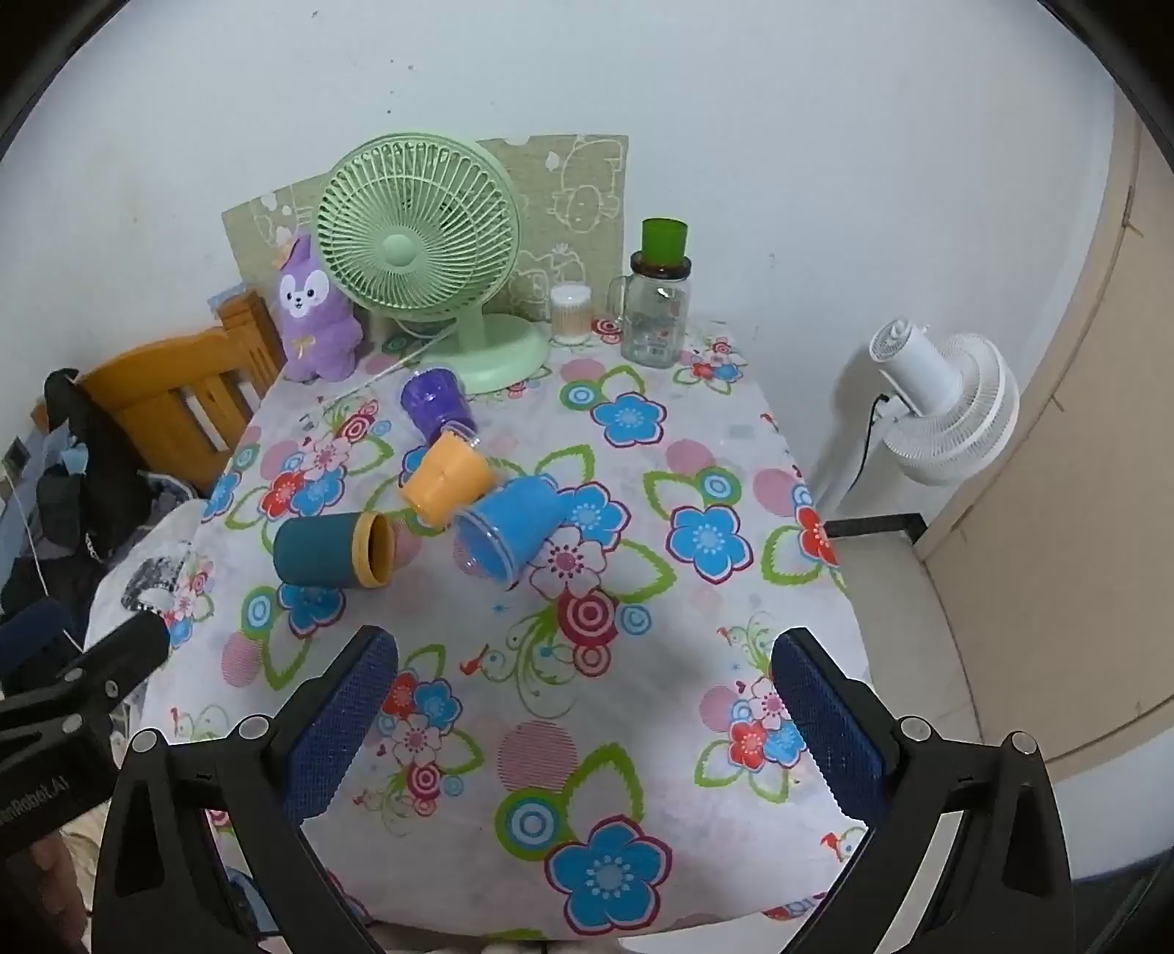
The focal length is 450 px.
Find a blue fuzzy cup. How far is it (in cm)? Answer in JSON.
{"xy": [503, 531], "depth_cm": 33.6}
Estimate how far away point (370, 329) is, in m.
0.633
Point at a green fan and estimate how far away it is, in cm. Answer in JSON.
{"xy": [417, 227], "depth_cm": 33.2}
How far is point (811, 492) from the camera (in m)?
1.025
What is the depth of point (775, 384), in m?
0.773
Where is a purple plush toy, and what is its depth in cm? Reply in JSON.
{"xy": [320, 329], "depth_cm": 51.4}
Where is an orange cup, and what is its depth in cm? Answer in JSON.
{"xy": [454, 475], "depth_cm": 38.7}
